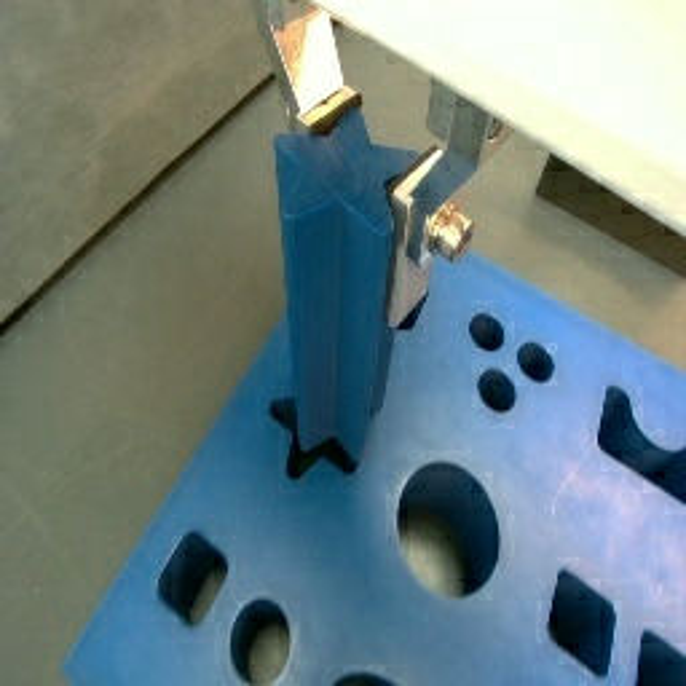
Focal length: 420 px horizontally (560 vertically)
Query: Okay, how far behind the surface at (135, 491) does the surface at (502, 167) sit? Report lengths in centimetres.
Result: About 12.4cm
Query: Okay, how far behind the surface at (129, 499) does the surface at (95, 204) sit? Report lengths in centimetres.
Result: About 6.9cm
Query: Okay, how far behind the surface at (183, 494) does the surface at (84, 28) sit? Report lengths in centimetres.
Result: About 10.5cm
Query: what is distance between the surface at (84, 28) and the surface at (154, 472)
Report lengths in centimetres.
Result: About 23.4cm
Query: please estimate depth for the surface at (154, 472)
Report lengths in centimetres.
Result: About 23.0cm
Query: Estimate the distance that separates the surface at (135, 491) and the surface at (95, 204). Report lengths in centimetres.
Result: About 16.1cm
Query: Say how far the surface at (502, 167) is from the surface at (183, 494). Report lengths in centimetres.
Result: About 31.0cm
